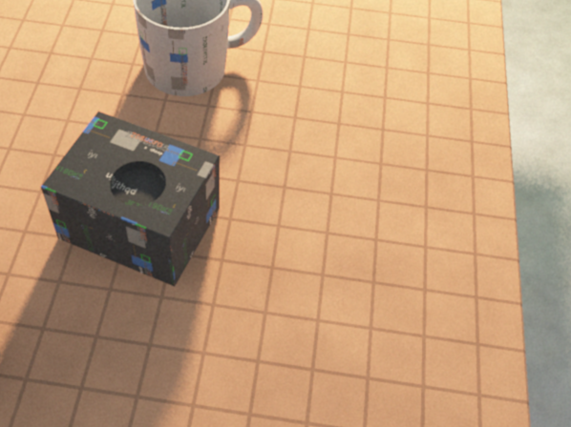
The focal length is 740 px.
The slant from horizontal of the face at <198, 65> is 88 degrees.
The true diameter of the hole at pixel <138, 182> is 0.035m.
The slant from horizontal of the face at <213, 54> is 88 degrees.
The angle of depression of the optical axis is 55 degrees.
